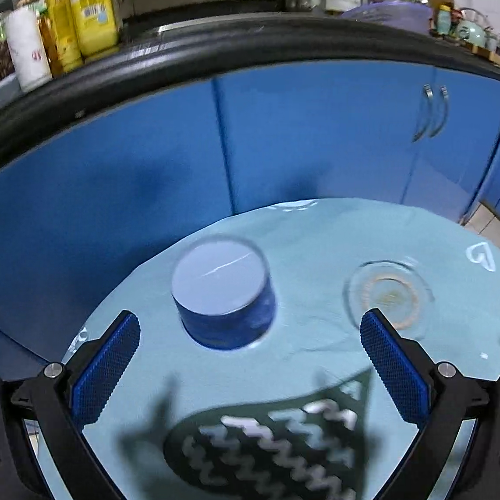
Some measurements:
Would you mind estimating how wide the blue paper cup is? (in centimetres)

6.3

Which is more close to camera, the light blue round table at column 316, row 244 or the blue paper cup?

blue paper cup

